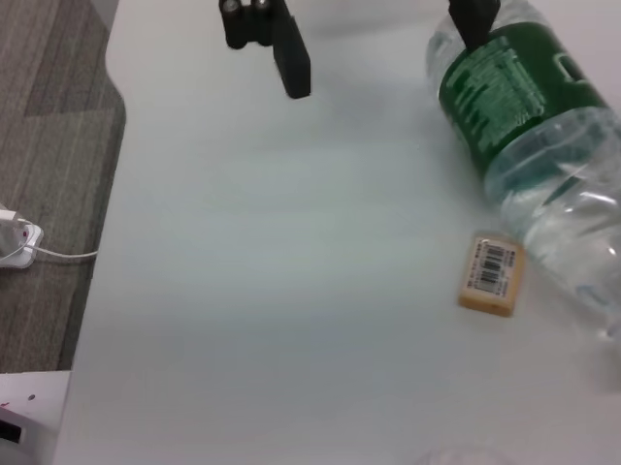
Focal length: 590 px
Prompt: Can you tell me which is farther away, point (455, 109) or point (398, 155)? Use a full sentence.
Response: Measured from the camera, the farther of point (455, 109) and point (398, 155) is point (398, 155).

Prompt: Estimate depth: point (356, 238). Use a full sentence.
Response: The estimated depth of point (356, 238) from the camera is 29 cm.

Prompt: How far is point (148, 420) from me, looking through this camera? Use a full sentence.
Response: The camera sees point (148, 420) at a depth of 26 cm.

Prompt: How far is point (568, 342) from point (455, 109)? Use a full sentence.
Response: The vector from point (568, 342) to point (455, 109) has a length of 11 cm.

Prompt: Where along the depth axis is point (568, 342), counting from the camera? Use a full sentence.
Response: The camera is separated from point (568, 342) by 25 cm.

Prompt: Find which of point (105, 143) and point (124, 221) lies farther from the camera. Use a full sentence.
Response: Comparing point (124, 221) and point (105, 143), the more distant object is point (105, 143).

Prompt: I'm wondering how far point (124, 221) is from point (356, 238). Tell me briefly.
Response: Straight-line distance, point (356, 238) to point (124, 221): 12 cm.

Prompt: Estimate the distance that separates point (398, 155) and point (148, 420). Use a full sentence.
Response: Measured in 3D, the distance from point (398, 155) to point (148, 420) is 18 cm.

